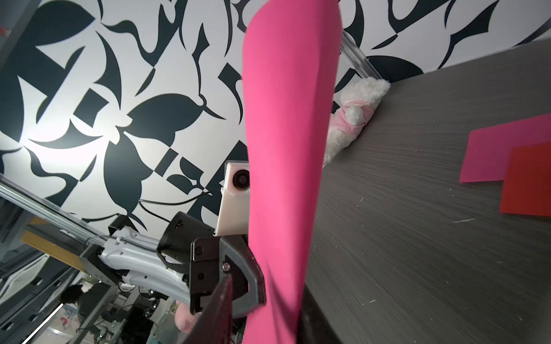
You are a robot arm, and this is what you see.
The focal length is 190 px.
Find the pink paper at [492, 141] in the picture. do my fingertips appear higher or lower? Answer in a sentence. In the picture, the fingertips appear lower than the pink paper at [492, 141].
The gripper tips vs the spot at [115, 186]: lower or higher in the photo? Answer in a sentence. In the photo, the gripper tips appear lower than the spot at [115, 186].
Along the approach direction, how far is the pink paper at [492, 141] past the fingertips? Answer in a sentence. The pink paper at [492, 141] is 22.8 centimetres ahead.
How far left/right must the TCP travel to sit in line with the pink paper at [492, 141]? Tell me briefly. 34.9 centimetres to the right, approximately.
